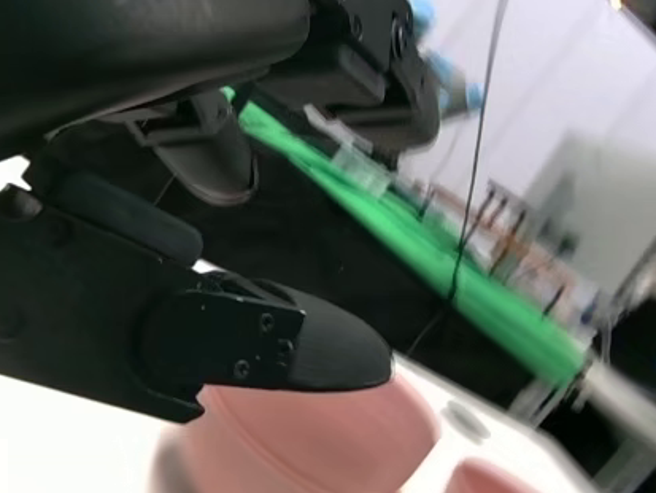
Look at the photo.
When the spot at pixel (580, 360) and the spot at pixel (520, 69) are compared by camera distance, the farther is the spot at pixel (520, 69).
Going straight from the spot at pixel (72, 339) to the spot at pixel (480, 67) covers 246 cm.
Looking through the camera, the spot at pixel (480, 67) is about 237 cm away.
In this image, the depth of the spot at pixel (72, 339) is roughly 9 cm.
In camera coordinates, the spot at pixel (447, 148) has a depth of 233 cm.
